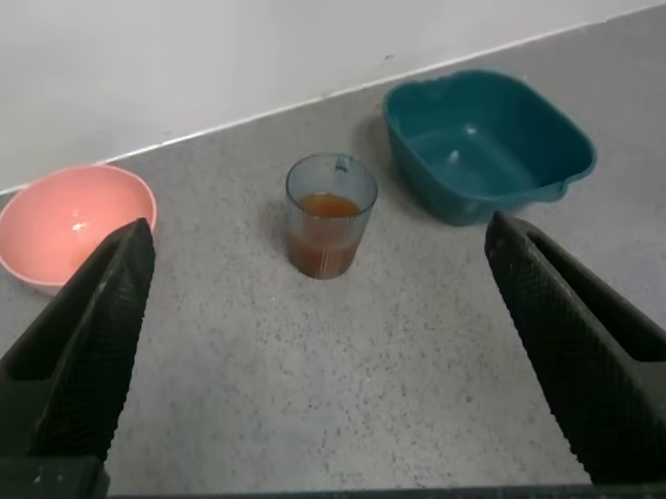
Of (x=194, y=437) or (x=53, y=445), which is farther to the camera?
(x=194, y=437)

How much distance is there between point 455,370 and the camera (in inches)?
17.17

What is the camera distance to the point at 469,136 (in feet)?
2.058

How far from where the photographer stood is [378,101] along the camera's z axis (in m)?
0.665

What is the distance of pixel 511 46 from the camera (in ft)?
2.610

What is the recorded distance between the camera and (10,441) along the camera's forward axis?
0.060 metres

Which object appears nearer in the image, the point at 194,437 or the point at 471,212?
the point at 194,437

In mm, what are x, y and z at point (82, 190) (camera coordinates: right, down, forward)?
(-265, -63, 448)

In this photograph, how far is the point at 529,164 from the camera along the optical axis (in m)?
0.589

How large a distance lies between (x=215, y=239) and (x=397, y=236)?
206 millimetres

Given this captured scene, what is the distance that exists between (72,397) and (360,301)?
40.2cm

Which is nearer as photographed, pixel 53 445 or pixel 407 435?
pixel 53 445

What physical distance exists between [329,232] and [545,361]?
1.023 feet

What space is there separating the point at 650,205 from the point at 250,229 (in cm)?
50.1

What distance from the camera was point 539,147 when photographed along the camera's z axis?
0.580 meters

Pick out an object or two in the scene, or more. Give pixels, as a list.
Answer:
- cup (329, 215)

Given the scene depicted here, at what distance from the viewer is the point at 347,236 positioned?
41.6 centimetres

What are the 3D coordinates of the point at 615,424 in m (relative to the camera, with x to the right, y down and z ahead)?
(0.048, 0.030, 0.082)
